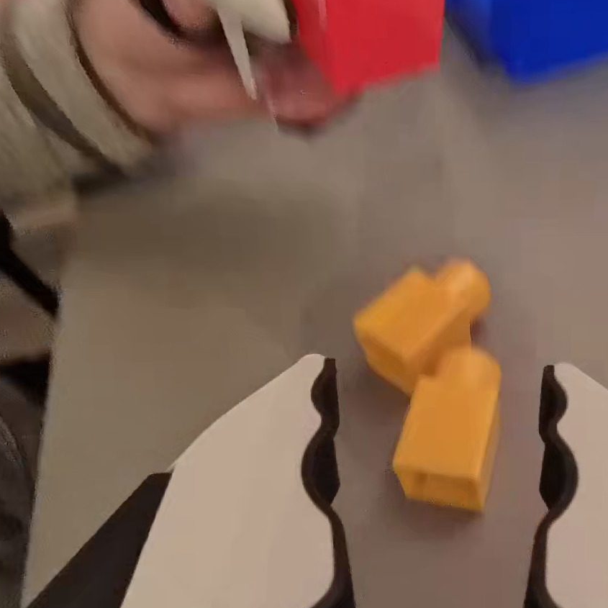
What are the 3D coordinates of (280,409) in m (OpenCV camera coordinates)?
(-0.003, 0.021, 0.109)

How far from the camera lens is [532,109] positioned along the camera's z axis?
0.351 m

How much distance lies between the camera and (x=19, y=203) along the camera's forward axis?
0.417 meters

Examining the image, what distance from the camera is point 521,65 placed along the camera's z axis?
1.178 ft

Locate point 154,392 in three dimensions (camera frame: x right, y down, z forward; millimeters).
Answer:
(-65, 46, 293)

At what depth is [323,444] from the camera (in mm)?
100

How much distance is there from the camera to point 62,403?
30.6 cm

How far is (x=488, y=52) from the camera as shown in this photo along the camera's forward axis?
14.50 inches

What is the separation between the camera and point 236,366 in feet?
0.948

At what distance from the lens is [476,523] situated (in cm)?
20.1

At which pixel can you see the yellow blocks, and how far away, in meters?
(419, 318), 0.234 meters
